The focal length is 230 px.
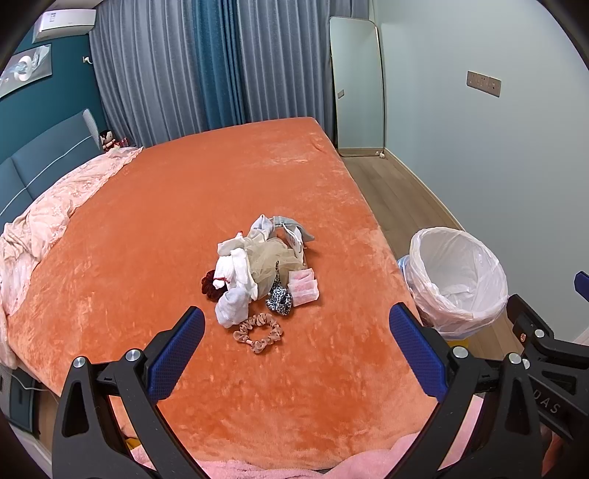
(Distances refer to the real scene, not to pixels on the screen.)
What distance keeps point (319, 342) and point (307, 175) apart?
56.6 centimetres

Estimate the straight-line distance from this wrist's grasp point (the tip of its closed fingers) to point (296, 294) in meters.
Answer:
0.257

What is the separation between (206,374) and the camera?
0.295 metres

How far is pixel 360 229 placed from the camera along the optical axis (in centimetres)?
52.8

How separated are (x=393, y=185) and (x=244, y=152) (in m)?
1.176

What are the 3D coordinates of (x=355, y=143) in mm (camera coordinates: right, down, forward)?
(601, -951, 2064)

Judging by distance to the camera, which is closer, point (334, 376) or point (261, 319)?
point (334, 376)

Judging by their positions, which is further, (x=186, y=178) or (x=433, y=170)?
(x=433, y=170)

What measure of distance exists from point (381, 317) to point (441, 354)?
31.3 cm

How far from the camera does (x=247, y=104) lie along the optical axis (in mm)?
1740

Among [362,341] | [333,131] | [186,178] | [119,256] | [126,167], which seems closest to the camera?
[362,341]

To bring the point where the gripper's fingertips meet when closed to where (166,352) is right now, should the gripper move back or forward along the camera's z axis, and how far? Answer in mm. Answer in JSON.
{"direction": "back", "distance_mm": 59}

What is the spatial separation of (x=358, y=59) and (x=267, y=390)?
2330mm

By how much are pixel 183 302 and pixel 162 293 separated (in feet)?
0.224

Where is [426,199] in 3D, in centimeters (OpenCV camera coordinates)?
(94.7, -29.0, 143.5)

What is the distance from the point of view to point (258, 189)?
710 millimetres

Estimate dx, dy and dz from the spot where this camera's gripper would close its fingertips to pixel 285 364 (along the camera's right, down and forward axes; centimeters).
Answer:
(-1.5, 15.5, 17.7)

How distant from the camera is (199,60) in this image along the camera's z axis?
137.3cm

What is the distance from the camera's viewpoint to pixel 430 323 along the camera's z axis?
35.9 centimetres

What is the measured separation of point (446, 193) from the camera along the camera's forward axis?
1.222m

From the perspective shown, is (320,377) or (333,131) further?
(333,131)

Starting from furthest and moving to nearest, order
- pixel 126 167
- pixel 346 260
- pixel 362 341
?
pixel 126 167 > pixel 346 260 > pixel 362 341

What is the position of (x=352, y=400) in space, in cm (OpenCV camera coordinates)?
(8.1, 22.7, 25.5)

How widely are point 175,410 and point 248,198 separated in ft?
1.921

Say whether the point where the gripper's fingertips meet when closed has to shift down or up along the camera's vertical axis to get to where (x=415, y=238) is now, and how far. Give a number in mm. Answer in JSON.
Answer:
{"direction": "up", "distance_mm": 37}

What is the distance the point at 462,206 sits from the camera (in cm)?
107.9

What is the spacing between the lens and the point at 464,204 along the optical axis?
105.9cm
